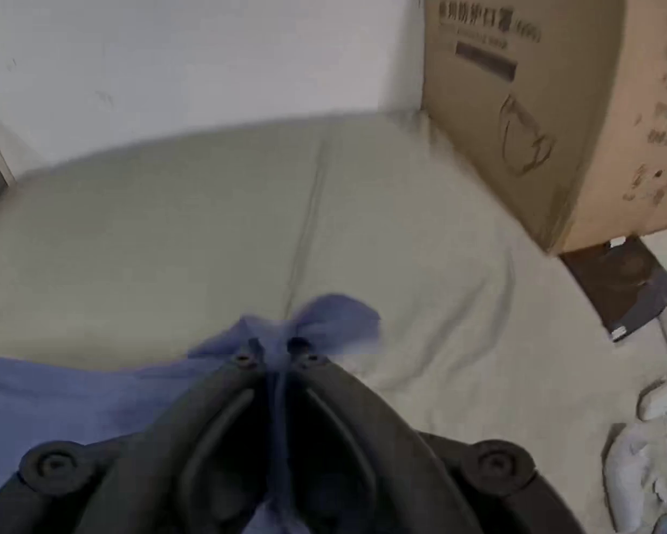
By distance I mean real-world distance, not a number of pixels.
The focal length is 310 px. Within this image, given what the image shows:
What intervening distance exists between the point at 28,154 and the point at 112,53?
22.33 inches

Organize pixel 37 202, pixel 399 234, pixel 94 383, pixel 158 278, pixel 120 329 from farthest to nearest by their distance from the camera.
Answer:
pixel 37 202 → pixel 399 234 → pixel 158 278 → pixel 120 329 → pixel 94 383

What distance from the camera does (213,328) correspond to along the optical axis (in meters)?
0.339

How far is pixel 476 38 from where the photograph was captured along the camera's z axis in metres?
0.451

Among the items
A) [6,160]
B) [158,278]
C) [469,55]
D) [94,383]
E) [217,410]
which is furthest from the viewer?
[6,160]

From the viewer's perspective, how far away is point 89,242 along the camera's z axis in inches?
17.09

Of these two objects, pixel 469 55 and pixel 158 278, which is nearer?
pixel 158 278

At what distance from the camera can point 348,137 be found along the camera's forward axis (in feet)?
2.178

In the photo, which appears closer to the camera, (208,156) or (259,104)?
(208,156)

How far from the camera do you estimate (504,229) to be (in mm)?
448

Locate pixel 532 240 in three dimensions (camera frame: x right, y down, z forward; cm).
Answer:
(32.4, -2.9, 43.6)

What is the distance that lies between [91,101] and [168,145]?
32.3cm

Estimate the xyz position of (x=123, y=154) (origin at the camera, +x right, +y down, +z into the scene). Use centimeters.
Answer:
(-58.8, -30.6, 68.2)

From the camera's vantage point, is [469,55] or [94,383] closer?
[94,383]

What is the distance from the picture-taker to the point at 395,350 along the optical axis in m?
0.326

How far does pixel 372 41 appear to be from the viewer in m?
0.658

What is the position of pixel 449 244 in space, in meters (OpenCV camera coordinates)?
(0.168, -0.027, 0.428)

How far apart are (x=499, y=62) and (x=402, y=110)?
39.8cm

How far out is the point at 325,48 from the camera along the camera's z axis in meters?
0.656

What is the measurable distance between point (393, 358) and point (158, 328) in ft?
0.907

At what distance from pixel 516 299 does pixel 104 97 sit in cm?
107.5

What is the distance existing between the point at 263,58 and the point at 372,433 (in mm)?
836

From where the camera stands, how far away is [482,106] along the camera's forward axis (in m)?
0.511
